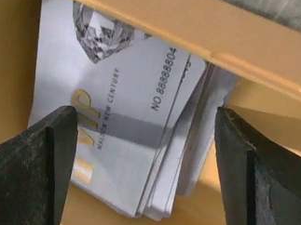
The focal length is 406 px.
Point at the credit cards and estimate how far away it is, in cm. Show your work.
Pixel: (122, 107)
Opposite edges: (34, 78), (206, 155)
Size in the image = √((206 − 34)² + (155 − 78)²) = 188 px
Real size ≈ 7.1 cm
Depth = focal length × real size ÷ size in the image = 406 × 7.1 ÷ 188 = 15.3 cm
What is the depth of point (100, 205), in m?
0.169
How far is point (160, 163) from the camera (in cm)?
14.6
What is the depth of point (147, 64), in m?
0.128
